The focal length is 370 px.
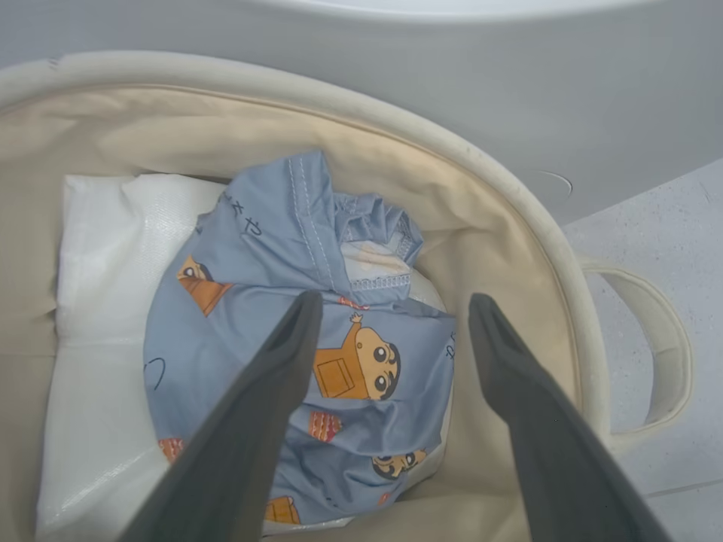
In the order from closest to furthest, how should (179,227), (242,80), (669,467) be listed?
1. (242,80)
2. (179,227)
3. (669,467)

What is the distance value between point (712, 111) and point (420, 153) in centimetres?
17.5

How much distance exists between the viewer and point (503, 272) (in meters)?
0.223

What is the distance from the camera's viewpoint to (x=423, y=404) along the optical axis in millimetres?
250

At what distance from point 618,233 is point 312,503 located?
49.6 cm

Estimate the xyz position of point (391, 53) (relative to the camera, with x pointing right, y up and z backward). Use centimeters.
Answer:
(1.4, 10.5, -17.4)

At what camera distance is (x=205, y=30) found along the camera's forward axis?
17.4cm

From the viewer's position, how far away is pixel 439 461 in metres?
0.251

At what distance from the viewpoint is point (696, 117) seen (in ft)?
0.643

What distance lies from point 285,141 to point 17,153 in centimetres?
13.8

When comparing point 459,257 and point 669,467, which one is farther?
point 669,467

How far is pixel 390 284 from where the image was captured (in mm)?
246

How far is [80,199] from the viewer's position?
0.253 m

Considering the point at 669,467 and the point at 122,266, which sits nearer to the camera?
the point at 122,266

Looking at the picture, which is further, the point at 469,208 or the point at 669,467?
the point at 669,467

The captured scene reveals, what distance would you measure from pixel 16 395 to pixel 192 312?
0.110 m

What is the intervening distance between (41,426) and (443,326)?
0.856 feet

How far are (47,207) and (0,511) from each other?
0.542ft

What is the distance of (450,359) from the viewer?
10.32 inches

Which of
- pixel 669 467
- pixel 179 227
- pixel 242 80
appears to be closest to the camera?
pixel 242 80

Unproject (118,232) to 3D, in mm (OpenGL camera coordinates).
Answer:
(-166, 26, -269)

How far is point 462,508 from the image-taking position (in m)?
0.205

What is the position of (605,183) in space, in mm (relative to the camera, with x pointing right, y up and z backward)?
(213, 77, -300)
